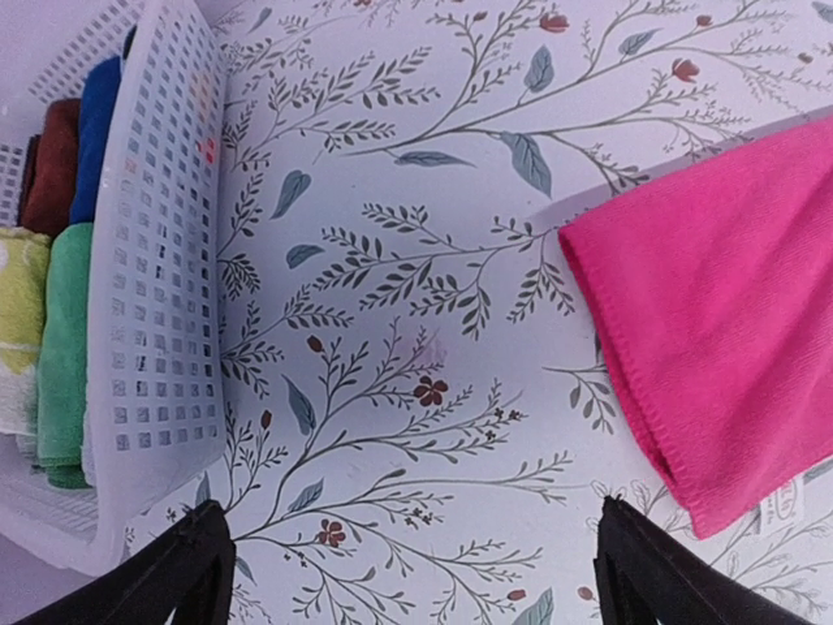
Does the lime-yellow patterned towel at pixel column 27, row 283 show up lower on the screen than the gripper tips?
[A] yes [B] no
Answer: [B]
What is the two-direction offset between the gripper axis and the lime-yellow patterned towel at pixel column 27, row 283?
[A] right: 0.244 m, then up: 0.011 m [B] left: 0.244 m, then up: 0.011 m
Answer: [B]
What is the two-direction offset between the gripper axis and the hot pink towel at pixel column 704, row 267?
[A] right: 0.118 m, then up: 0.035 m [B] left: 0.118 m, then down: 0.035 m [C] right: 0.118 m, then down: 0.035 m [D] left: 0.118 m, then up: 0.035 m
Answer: [A]
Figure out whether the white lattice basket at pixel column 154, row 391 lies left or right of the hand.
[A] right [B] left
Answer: [B]
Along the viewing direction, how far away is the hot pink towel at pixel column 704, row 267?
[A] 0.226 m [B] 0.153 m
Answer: [B]
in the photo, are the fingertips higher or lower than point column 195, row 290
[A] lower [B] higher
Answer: [A]
